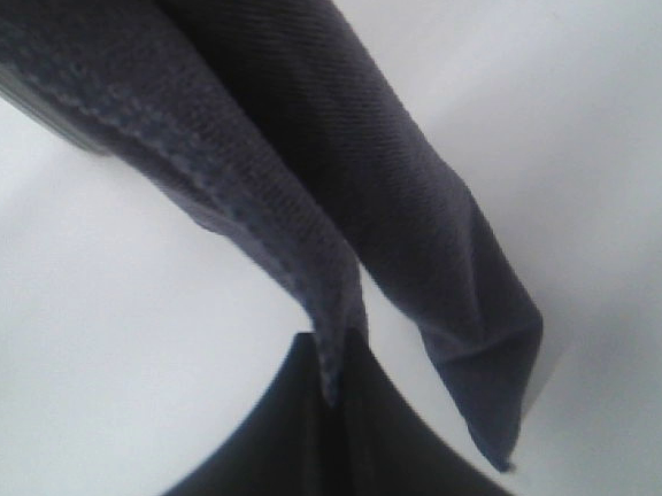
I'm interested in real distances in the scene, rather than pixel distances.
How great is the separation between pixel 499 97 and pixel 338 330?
262 mm

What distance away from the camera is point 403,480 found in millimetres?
69

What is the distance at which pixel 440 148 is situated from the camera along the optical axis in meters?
0.336

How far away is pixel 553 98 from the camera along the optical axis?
0.321m

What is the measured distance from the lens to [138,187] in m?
0.429

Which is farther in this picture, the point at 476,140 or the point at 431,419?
the point at 476,140

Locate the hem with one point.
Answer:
(303, 140)

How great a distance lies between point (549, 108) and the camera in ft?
1.046

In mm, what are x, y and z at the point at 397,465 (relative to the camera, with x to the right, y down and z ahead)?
(8, 27, 72)

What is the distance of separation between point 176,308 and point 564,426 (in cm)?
22.9

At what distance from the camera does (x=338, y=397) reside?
0.097 m

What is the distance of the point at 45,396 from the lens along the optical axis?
37.6 centimetres

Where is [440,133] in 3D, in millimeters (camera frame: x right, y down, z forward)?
(65, -68, 341)

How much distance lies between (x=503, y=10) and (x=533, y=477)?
0.896ft

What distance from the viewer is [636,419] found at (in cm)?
24.1

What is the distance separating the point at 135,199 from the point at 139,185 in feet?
0.040

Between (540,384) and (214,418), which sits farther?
(214,418)

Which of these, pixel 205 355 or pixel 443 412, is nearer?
pixel 443 412
